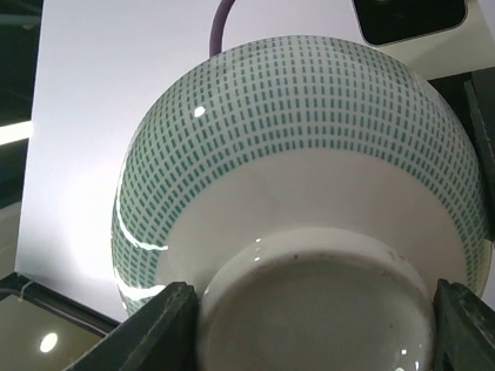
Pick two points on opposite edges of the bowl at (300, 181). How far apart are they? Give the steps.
Real size: about 9.5 cm
Edge pixels: (112, 231), (487, 231)
Size in the image = 487 - 112 = 375 px
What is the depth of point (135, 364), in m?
0.06
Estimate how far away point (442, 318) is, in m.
0.09
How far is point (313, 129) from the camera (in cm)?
9.9
